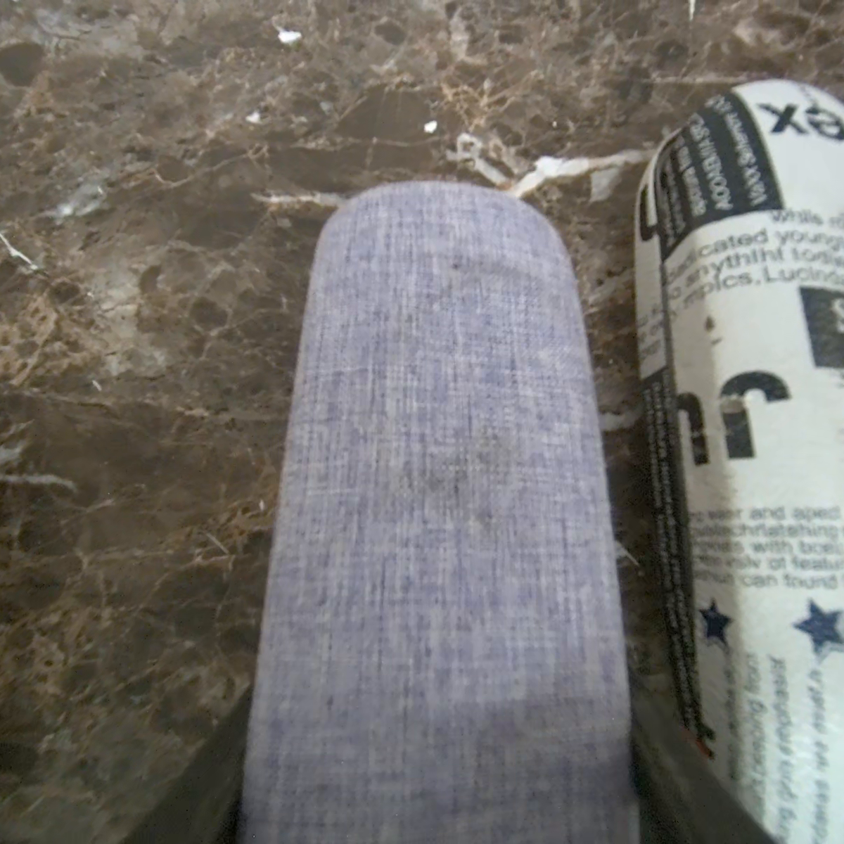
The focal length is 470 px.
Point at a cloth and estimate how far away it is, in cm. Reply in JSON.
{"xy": [441, 713], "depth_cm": 6.6}
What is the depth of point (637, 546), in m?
0.116
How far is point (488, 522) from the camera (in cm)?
7.6
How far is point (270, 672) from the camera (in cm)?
6.7
